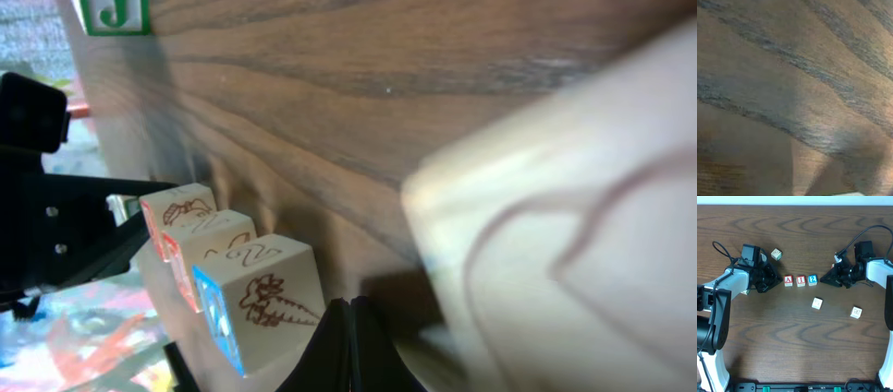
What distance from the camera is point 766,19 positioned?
0.08m

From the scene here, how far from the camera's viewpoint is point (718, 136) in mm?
82

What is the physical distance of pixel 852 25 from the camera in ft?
0.32

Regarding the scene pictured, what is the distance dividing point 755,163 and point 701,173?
0.01 metres

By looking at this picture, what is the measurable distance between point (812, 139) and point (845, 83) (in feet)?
0.06

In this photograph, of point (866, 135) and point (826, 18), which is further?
point (866, 135)

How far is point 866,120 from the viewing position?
11.9 cm

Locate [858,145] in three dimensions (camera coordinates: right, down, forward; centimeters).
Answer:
(2.0, 1.5, 12.1)

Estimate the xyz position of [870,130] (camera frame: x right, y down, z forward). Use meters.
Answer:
(0.024, 0.010, 0.123)

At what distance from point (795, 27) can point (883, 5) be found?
0.03 meters

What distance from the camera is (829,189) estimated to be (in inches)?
4.75

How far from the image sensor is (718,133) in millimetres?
82

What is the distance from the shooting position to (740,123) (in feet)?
0.28

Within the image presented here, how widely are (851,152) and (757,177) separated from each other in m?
0.04

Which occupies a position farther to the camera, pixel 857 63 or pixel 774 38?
pixel 857 63

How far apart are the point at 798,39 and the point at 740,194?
40mm

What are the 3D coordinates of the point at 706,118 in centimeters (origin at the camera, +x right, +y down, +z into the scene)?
(-1.8, 0.4, 7.9)

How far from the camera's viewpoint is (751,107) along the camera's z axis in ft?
0.28

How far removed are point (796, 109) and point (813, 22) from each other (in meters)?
0.02

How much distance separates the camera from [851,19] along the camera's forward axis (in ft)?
0.32
